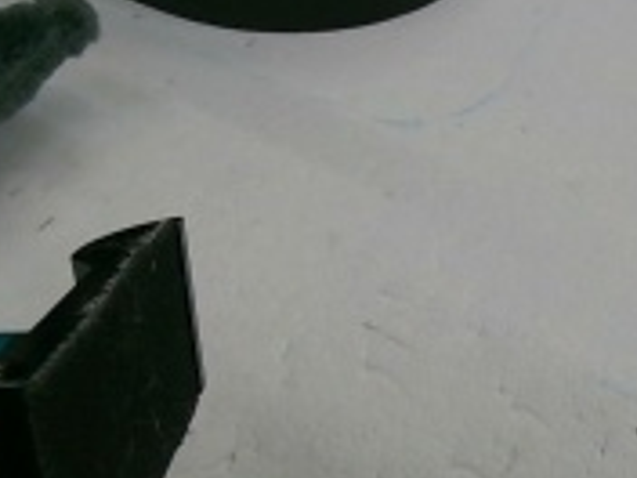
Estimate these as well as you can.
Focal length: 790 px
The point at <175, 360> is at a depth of 10.3 centimeters.
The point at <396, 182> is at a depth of 20.9 centimeters.
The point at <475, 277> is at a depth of 18.7 centimeters.
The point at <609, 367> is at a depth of 16.9 centimeters.
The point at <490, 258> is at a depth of 19.1 centimeters.
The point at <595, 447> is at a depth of 15.6 centimeters.
